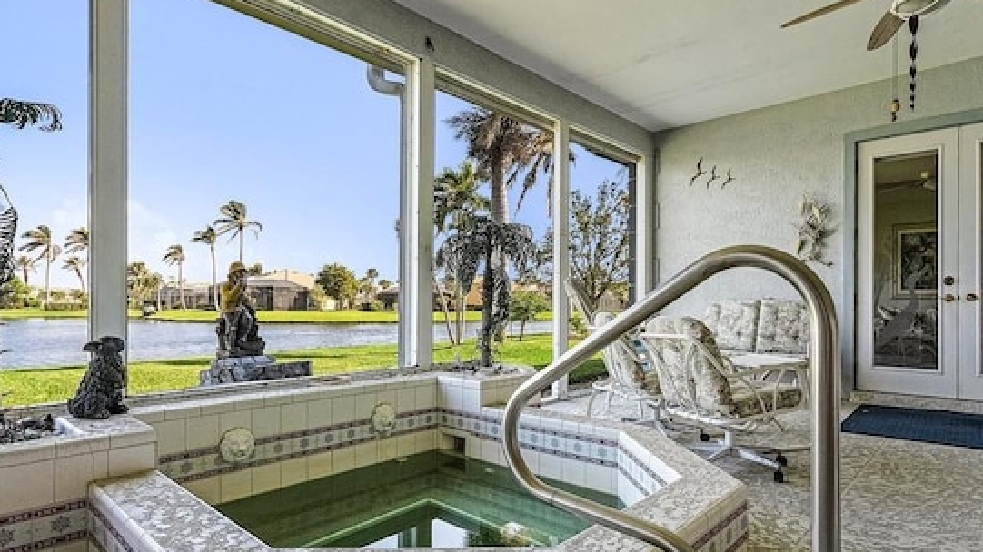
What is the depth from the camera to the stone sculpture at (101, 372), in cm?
246.5
